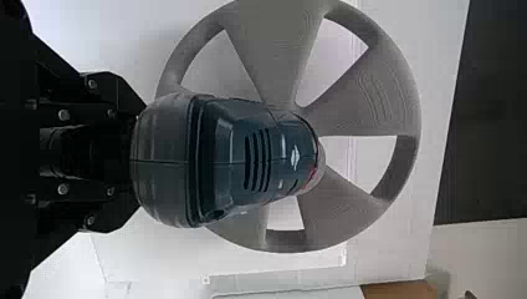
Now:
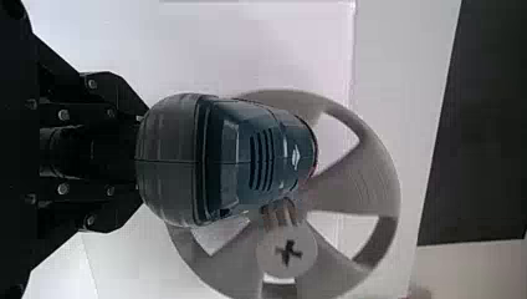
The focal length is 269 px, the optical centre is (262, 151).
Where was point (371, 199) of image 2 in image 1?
[386, 115]
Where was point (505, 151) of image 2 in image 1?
out of view
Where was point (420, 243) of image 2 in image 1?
[437, 223]
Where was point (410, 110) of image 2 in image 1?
[424, 77]
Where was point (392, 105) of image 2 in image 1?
hidden
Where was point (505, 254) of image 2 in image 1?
out of view
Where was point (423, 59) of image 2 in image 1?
[436, 21]
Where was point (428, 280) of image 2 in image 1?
[446, 262]
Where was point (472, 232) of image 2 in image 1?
[494, 209]
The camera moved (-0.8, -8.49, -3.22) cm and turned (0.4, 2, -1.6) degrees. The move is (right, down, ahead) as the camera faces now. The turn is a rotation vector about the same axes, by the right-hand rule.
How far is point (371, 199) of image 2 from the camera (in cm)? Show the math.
Match in image 1: (386, 115)
Lens distortion: small
Without the rotation = (386, 115) rotated by (-0.4, -2, 1.6) degrees = (376, 121)
Shift in y = 121 - 199 = -78 px
Pixels from centre = 121 - 151 = -30 px
Depth = (focal length * move down - pixels from centre * move ahead) / shift = (269 * (-8.49) - (-30) * (-3.22)) / (-78) = (-2283.81 - 96.6) / (-78) = -2380.41 / (-78) = 30.5 cm
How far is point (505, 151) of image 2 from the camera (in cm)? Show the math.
Match in image 1: out of view, so can't triangulate
Depth by eye ~ 111.7 cm
